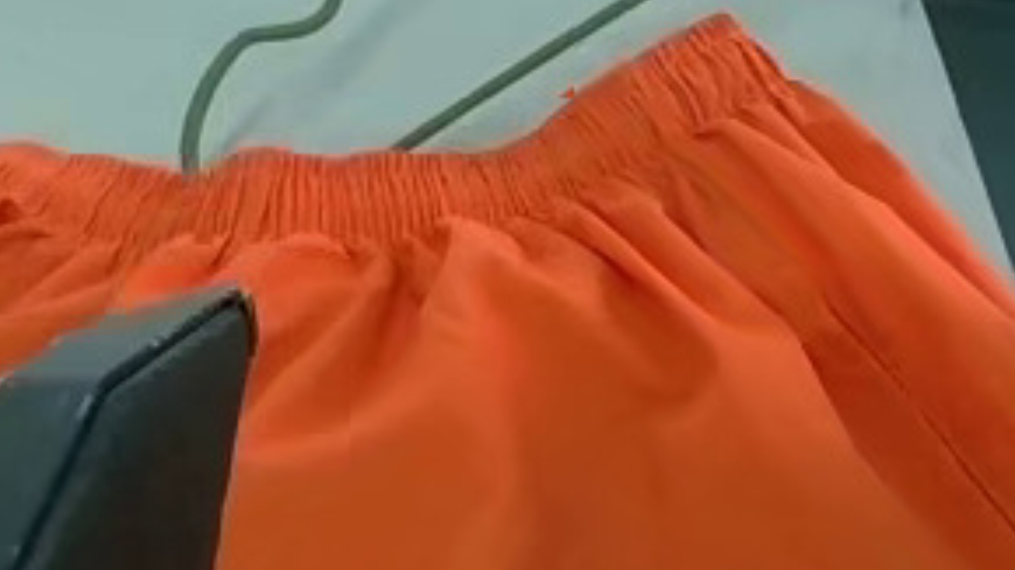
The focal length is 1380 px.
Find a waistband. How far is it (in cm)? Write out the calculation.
Pixel: (624, 124)
Edge pixels: (38, 222), (793, 86)
Size in the image = √((793 - 38)² + (222 - 86)²) = 767 px
Actual size ≈ 19.1 cm
Distance = focal length · actual size / size in the image = 1380 · 19.1 / 767 = 34.4 cm
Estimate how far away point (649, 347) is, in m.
0.300
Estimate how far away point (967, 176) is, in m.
0.362
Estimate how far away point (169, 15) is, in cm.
43.8
